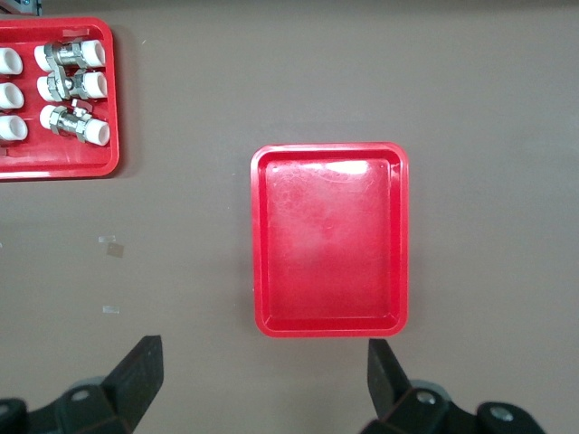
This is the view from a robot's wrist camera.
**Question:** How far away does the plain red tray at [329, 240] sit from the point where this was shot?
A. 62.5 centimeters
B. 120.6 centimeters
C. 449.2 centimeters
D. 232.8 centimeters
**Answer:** A

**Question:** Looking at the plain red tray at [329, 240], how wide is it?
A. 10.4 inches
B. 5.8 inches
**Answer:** A

